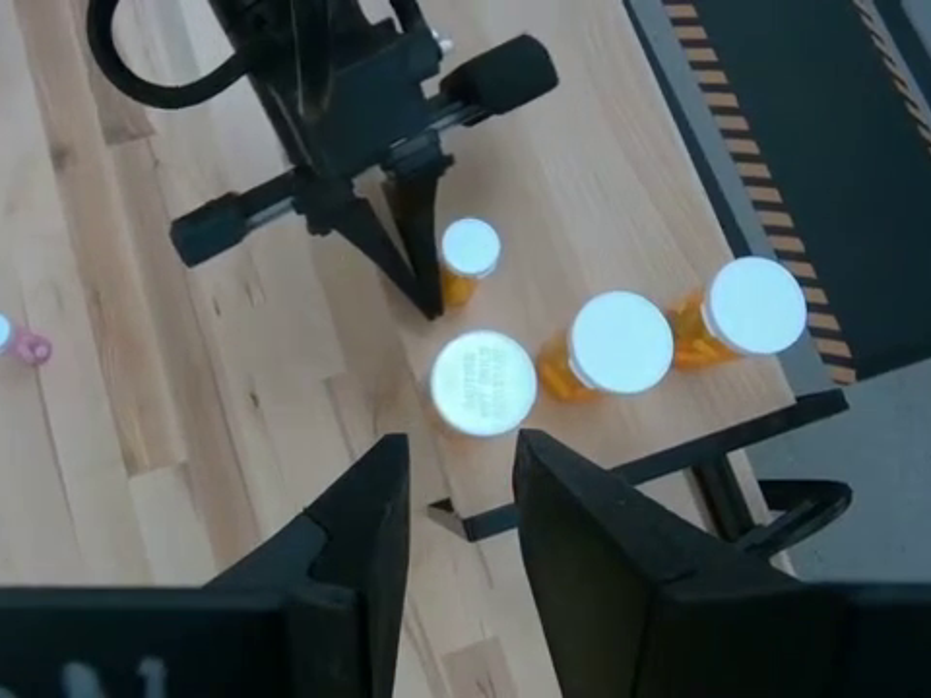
If the white cap seen at x=483, y=379 and the bottle seen at x=741, y=318 swapped places, would the white cap seen at x=483, y=379 end up farther left in the picture?
no

In a mirrored copy of this image, which would be further left, the bottle seen at x=741, y=318 or the white cap seen at x=483, y=379?
the bottle

